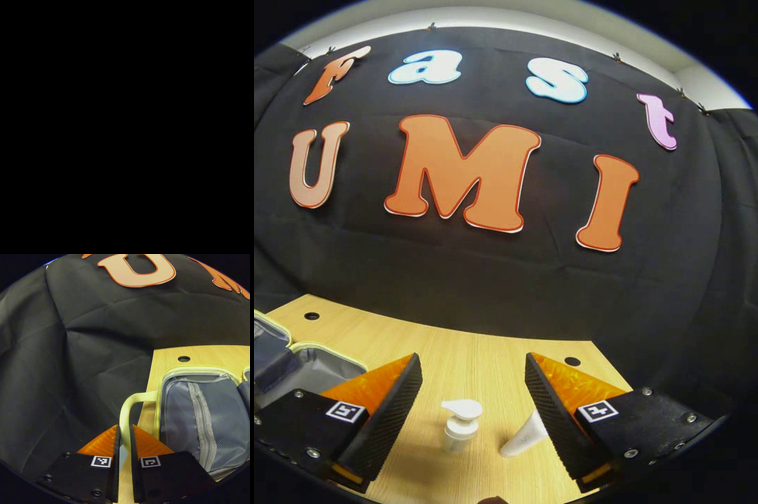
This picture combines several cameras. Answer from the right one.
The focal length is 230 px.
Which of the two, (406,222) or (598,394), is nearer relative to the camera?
(598,394)

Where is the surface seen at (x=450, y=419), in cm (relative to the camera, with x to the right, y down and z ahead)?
(-5.9, 24.7, 20.8)

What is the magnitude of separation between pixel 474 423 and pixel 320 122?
0.92 metres

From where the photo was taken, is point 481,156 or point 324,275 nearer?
point 481,156

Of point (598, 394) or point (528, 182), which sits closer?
point (598, 394)

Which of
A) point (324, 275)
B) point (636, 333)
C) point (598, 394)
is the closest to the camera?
point (598, 394)

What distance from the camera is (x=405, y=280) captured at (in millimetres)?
584

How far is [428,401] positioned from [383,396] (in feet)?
1.30

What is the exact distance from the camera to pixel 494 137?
0.49 m

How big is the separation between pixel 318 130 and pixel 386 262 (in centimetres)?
54.9

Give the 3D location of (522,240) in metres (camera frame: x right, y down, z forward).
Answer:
(0.043, -0.034, 0.578)

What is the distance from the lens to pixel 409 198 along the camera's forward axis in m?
0.51

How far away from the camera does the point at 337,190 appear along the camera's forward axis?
1.566ft

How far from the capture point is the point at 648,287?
0.67 metres

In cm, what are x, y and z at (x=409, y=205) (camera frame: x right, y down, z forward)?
(-23.8, -13.7, 51.5)

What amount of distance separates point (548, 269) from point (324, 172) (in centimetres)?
72.0

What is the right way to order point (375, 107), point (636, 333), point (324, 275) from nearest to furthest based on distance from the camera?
point (375, 107), point (324, 275), point (636, 333)

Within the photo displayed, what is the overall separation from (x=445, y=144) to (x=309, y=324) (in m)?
0.69

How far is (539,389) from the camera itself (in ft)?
0.35

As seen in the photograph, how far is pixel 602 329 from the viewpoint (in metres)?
0.71

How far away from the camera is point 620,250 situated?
0.62 m

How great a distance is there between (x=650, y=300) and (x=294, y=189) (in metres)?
1.29

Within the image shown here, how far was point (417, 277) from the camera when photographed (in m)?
0.58
